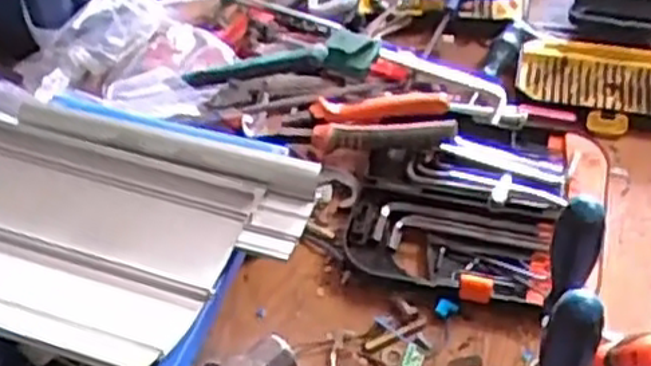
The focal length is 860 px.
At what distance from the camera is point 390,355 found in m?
0.664

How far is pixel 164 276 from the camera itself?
1.940 ft

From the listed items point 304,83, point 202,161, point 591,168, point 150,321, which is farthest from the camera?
point 304,83

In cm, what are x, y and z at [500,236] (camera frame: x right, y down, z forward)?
(14.7, 4.5, 71.1)

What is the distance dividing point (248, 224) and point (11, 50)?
461 mm

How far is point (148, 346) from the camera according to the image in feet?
1.743

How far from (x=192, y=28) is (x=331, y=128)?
22.8 cm

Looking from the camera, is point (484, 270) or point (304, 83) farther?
point (304, 83)

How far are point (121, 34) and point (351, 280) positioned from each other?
34.8cm

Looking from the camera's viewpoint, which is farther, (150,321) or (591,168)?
(591,168)

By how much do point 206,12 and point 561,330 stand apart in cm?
56.5

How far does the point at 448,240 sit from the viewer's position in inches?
28.21

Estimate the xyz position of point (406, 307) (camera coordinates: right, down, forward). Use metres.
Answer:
(0.065, 0.099, 0.681)

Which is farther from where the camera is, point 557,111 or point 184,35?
point 184,35

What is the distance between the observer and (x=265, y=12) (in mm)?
920

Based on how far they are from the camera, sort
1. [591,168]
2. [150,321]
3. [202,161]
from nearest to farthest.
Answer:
[150,321] < [202,161] < [591,168]

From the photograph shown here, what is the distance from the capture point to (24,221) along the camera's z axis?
0.616m

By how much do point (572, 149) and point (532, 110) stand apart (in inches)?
2.85

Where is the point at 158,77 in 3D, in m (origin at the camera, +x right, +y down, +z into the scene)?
(-0.156, -0.100, 0.814)

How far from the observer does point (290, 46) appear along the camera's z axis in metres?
0.860

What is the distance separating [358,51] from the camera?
83.9 cm

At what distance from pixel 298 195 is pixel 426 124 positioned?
17.6 centimetres

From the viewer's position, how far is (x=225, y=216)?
617mm
